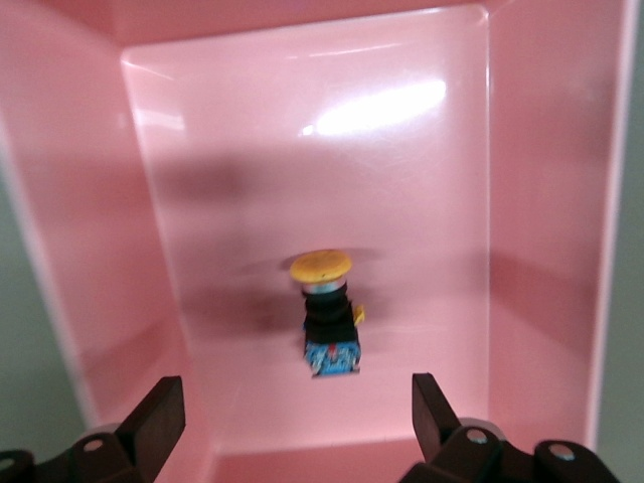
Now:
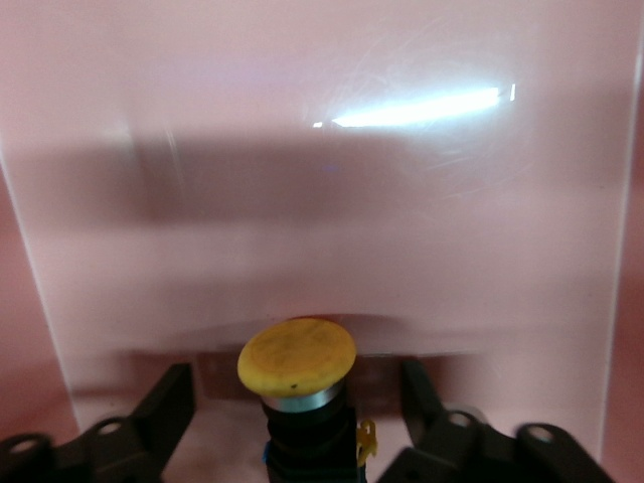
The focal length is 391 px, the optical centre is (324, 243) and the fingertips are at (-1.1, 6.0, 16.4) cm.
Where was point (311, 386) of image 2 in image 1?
[332, 275]
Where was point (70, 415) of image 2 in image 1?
[178, 321]
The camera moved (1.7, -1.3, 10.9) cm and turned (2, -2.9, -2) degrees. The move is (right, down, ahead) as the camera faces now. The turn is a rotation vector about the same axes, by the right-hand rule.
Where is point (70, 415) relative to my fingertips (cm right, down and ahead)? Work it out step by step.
Same point in image 1: (178, 321)
Lens distortion: small
Corrected for the turn = (178, 321) rotated by (-2, 2.9, 2) degrees = (196, 329)
Parallax in x = 196 - 70 = 126 px
Pixels from centre = 196 - 324 = -128 px
Depth = (focal length × move right - pixels from centre × move ahead) / parallax = (391 × 1.7 - (-128) × 10.9) / 126 = (664.7 - (-1395.2)) / 126 = 2059.9 / 126 = 16.3 cm
Right of the camera ≈ -10.7 cm
Down from the camera ≈ 7.3 cm
Offset = (right, down, depth) - fingertips = (-10.7, 7.3, 16.3) - (-1.1, 6.0, 16.4) = (-9.6, 1.3, -0.1) cm
Would the fingertips close on that exact spot? no
